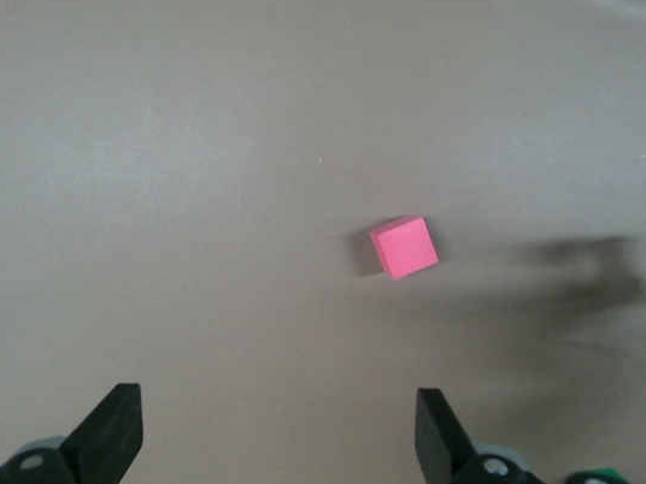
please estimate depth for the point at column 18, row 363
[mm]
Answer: 618 mm.
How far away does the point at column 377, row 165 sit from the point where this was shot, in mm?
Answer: 615 mm.
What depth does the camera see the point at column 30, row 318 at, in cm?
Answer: 61.2 cm.
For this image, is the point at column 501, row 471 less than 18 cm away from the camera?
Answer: Yes.
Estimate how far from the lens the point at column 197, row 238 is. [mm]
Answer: 613 mm.
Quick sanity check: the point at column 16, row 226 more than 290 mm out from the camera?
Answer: Yes.
